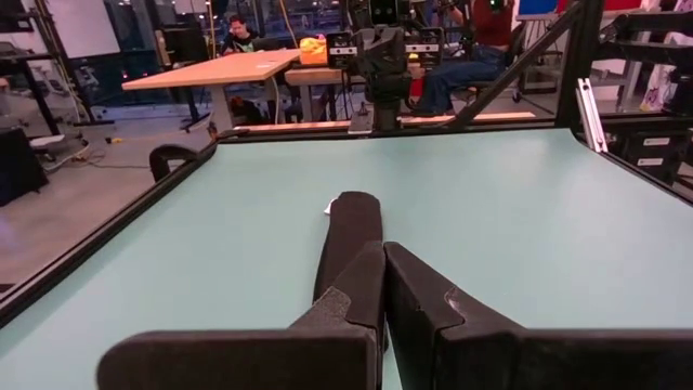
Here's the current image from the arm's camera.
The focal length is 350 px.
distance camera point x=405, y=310 About 0.076 meters from the camera.
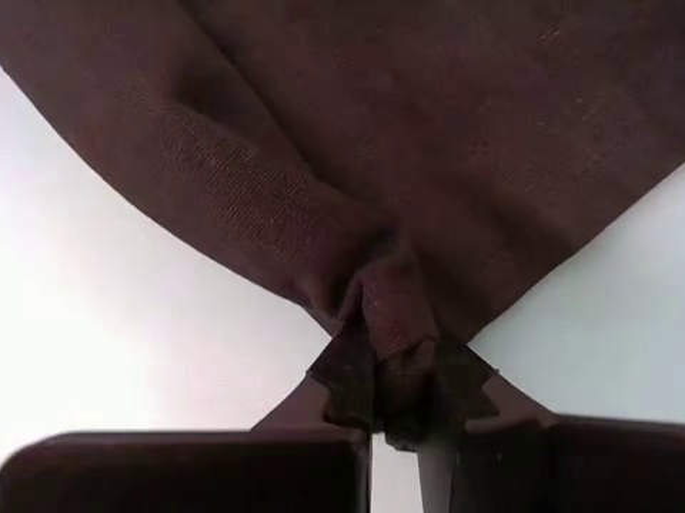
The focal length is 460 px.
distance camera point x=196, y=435 About 0.036 meters from the camera.
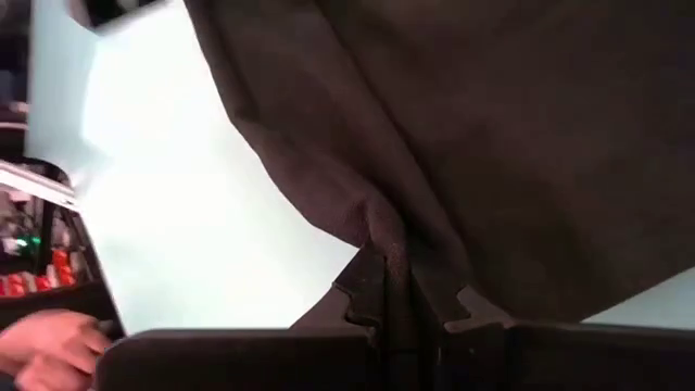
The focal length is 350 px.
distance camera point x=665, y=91 About 0.129 meters from the camera.
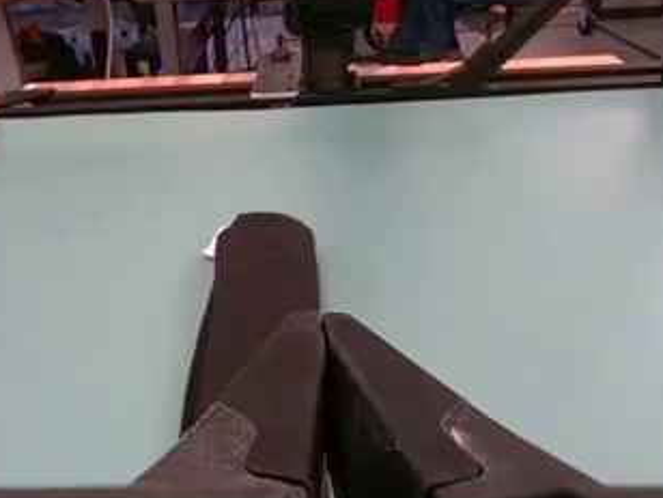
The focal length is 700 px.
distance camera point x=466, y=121 About 0.746 meters from the camera.
